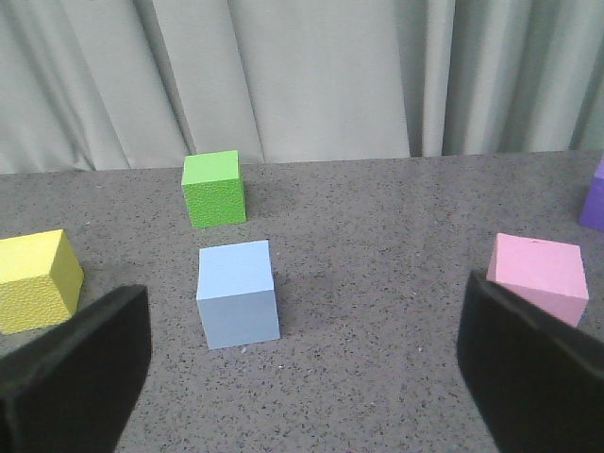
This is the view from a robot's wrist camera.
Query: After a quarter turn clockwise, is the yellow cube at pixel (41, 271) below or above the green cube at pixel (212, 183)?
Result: Above
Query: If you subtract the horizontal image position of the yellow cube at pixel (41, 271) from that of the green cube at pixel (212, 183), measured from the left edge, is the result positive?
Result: Yes
